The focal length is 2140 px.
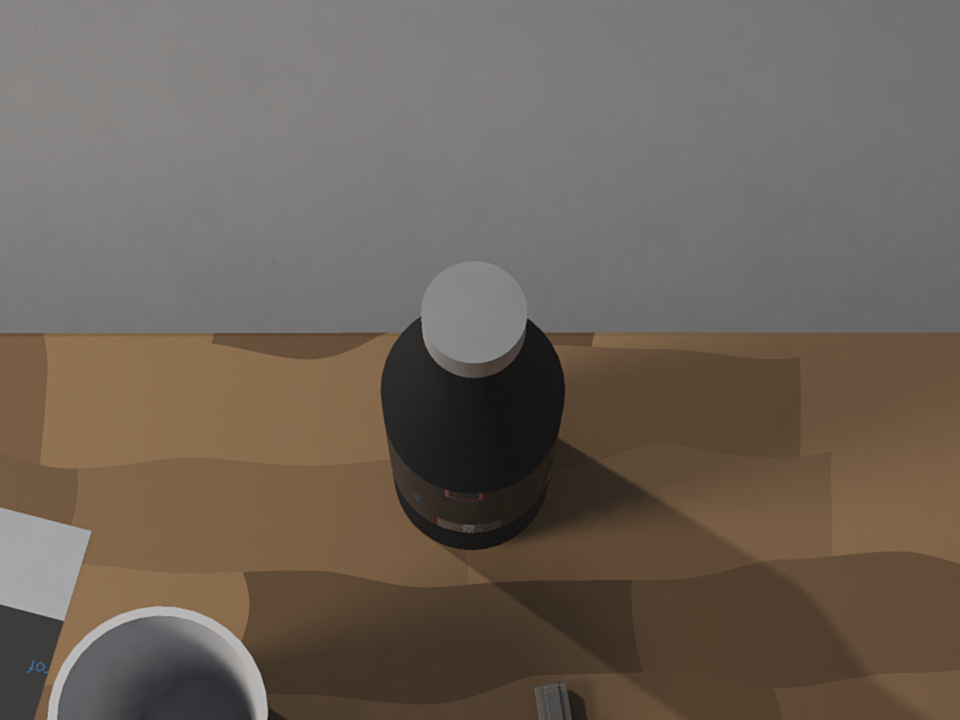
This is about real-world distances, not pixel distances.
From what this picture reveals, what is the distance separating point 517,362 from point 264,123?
3.219 ft

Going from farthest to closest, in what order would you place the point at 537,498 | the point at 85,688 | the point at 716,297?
1. the point at 716,297
2. the point at 537,498
3. the point at 85,688

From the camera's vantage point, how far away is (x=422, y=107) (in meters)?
1.59

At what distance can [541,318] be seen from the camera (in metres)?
1.55

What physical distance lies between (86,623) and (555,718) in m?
0.18

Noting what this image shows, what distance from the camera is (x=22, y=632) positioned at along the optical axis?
81.2 cm

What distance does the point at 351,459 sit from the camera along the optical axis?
0.83m

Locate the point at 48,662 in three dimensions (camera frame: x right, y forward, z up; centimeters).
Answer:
(-16.3, 81.0, -11.4)

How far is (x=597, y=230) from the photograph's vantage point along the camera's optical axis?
5.129 feet

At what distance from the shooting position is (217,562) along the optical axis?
82.0cm

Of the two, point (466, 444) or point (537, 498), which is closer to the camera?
point (466, 444)

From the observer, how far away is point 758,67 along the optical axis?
5.236 feet

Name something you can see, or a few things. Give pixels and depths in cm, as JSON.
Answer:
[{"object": "bottle", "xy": [472, 410], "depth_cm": 65.4}]

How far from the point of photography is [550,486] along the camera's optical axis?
2.717 feet

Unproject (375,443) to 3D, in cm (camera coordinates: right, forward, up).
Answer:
(-4.1, 83.2, -3.2)

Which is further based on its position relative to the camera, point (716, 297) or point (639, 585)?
point (716, 297)

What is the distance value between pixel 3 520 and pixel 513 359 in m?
0.29

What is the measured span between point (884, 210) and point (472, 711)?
2.800ft
